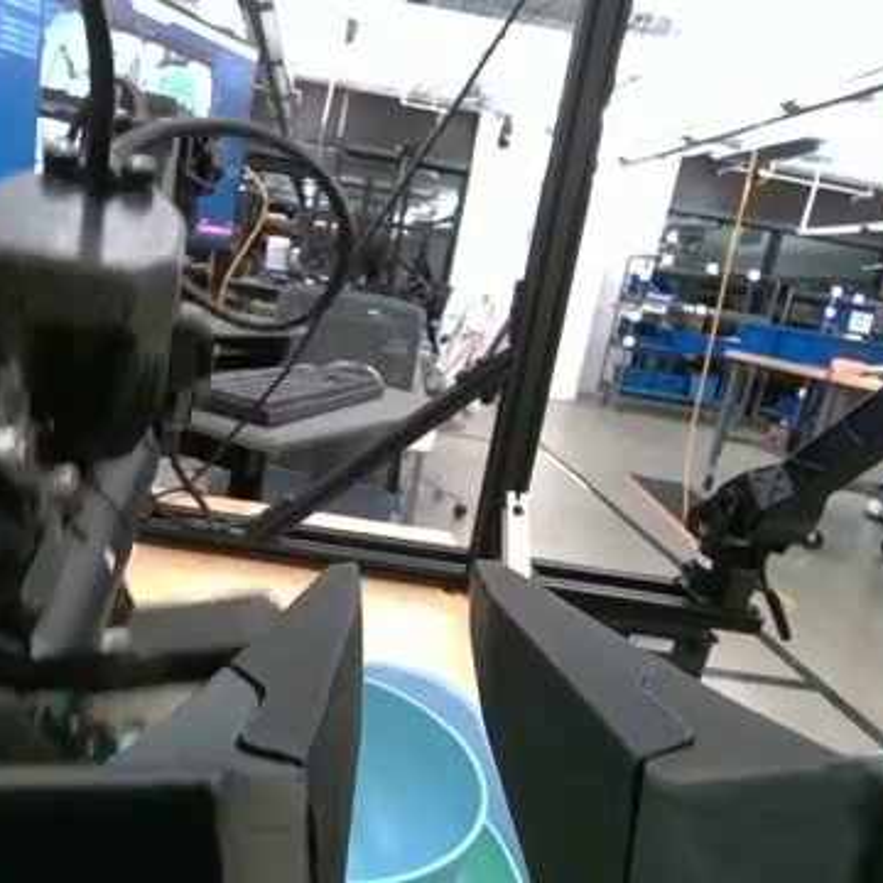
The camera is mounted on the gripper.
The TCP, moving up or down in the tool frame to center on the bowl near 418,818, needs to go 21.0 cm down.
I need to move sideways to line up with the bowl near 418,818, and the move is 2.5 cm right.
